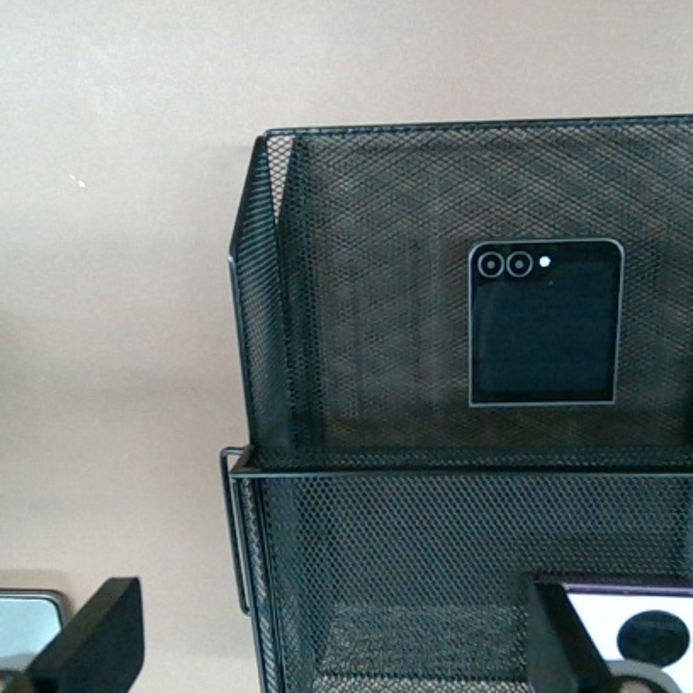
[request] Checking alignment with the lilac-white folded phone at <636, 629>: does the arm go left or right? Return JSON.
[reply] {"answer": "right"}
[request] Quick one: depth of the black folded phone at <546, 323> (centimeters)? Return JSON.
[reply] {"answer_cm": 31.1}
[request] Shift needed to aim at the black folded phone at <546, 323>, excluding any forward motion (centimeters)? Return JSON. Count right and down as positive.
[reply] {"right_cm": 8.9, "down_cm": -5.9}
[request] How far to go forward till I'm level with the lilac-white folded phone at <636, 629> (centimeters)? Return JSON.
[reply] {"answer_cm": 11.8}
